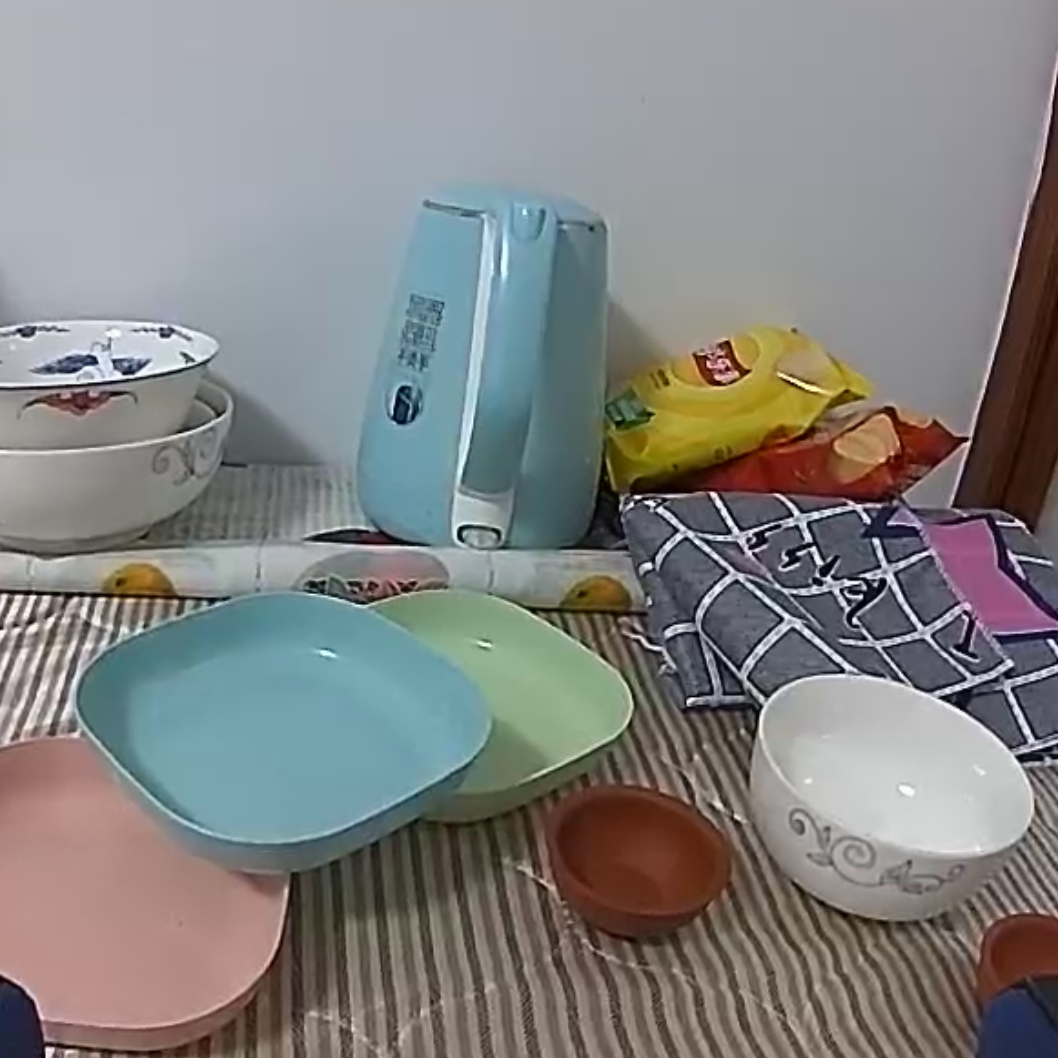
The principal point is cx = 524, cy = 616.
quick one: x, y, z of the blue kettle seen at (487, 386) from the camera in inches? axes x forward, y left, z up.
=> (21.0, 0.5, 5.3)
